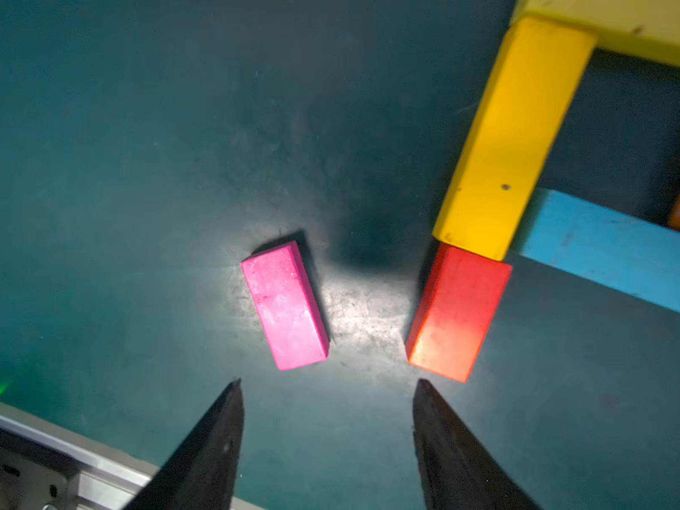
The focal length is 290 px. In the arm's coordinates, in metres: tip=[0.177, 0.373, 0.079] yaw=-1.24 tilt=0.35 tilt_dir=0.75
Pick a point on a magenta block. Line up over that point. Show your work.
Magenta block: pixel (275, 273)
Spot straight below the gripper: (340, 322)
Gap right in the image: about -0.032 m
Gap up in the image: about 0.029 m
Image right, in the arm's axes = (cos(yaw), sin(yaw)) = (cos(-1.24), sin(-1.24)) = (0.325, -0.946)
Image up, in the arm's axes = (-sin(yaw), cos(yaw)) = (0.946, 0.325)
Move = gap right * image right + gap up * image up = -0.032 * (0.325, -0.946) + 0.029 * (0.946, 0.325) = (0.017, 0.040) m
Goal = tip + move = (0.177, 0.373) + (0.017, 0.040) = (0.194, 0.413) m
Length of the move = sqrt(0.017^2 + 0.040^2) = 0.043 m
Already lined up (within 0.02 m)? 0.043 >= 0.02, so no
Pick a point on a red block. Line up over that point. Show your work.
Red block: pixel (464, 289)
Spot straight below the gripper: (340, 322)
Gap right in the image: about 0.060 m
Gap up in the image: about 0.025 m
Image right, in the arm's axes = (cos(yaw), sin(yaw)) = (cos(-1.24), sin(-1.24)) = (0.325, -0.946)
Image up, in the arm's axes = (-sin(yaw), cos(yaw)) = (0.946, 0.325)
Move = gap right * image right + gap up * image up = 0.060 * (0.325, -0.946) + 0.025 * (0.946, 0.325) = (0.043, -0.049) m
Goal = tip + move = (0.177, 0.373) + (0.043, -0.049) = (0.220, 0.324) m
Length of the move = sqrt(0.043^2 + (-0.049)^2) = 0.065 m
Already lined up (within 0.02 m)? 0.065 >= 0.02, so no
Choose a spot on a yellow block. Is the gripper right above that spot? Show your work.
Yellow block: pixel (547, 50)
Spot straight below the gripper: (340, 322)
Gap right in the image: about 0.086 m
Gap up in the image: about 0.122 m
Image right, in the arm's axes = (cos(yaw), sin(yaw)) = (cos(-1.24), sin(-1.24)) = (0.325, -0.946)
Image up, in the arm's axes = (-sin(yaw), cos(yaw)) = (0.946, 0.325)
Move = gap right * image right + gap up * image up = 0.086 * (0.325, -0.946) + 0.122 * (0.946, 0.325) = (0.143, -0.042) m
Goal = tip + move = (0.177, 0.373) + (0.143, -0.042) = (0.320, 0.331) m
Length of the move = sqrt(0.143^2 + (-0.042)^2) = 0.149 m
Lined up (within 0.02 m)? 0.149 >= 0.02, so no
